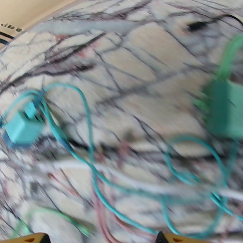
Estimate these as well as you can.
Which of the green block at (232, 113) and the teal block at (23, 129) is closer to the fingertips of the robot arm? The green block.
